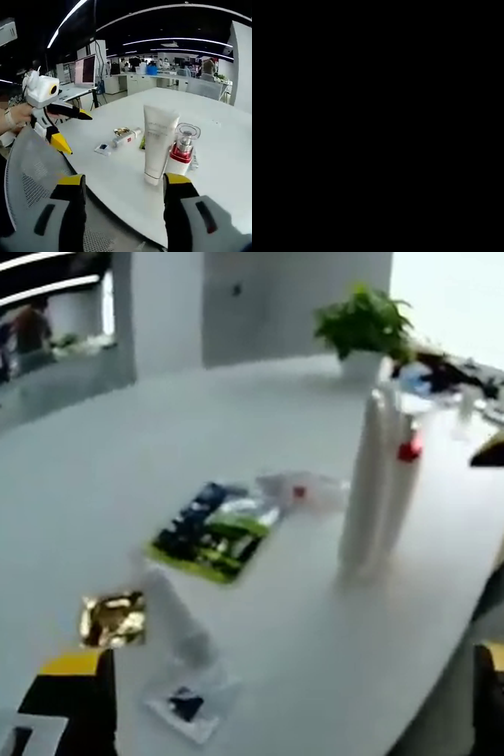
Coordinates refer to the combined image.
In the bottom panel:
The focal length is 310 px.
**Question:** Give an estimate of the distance between the potted plant at (366, 322) and the gold cap at (134, 623). [cm] Roughly is fine.
**Answer:** about 100 centimetres

**Question:** Which is further off, the white tube at (372, 492) or the potted plant at (366, 322)?
**Answer:** the potted plant

**Question:** Compare the depth of the gold cap at (134, 623) and the white table at (46, 520); which is closer to the camera?
**Answer:** the gold cap

**Question:** Depth of the flat sachet at (189, 708) from the viewer in cm? Roughly is fine.
**Answer:** about 19 centimetres

